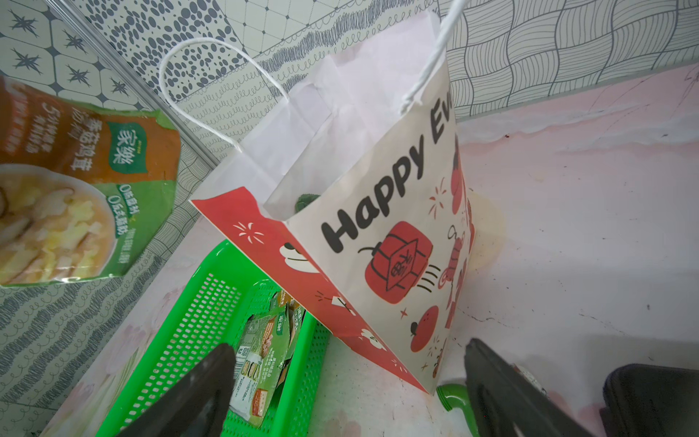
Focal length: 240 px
### In this picture, how far from the camera is the bag at (367, 257)? I need it in centimeters. Format: JSON
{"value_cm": 13.3}

### Where's the green basket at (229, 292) relative to the claw, left or right? Format: JSON
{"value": "left"}

### What is the two-direction offset between the gripper axis and the bag at (367, 257)? I need it in centimeters. Format: JSON Positive means left and up.
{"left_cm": -1.1, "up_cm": 0.9}

### Depth to the green basket, please. I need it in centimeters. Format: JSON
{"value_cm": 44.3}

